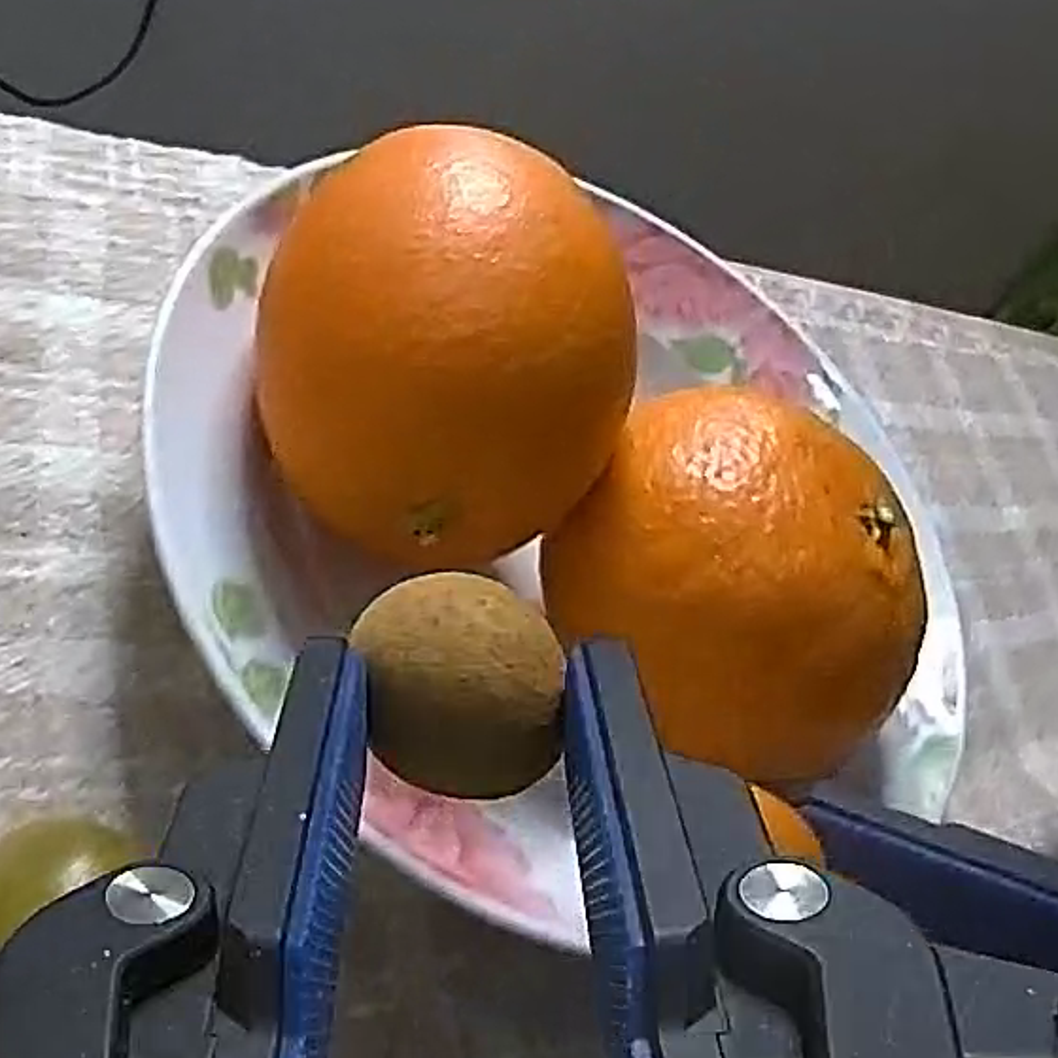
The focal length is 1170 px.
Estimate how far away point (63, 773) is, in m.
0.166
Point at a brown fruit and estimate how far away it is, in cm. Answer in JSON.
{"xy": [461, 665], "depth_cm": 11.6}
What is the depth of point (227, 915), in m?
0.079
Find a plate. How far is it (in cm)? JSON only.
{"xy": [252, 571], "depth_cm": 17.8}
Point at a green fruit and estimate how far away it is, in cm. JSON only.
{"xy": [40, 862], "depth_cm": 13.2}
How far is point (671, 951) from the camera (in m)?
0.075
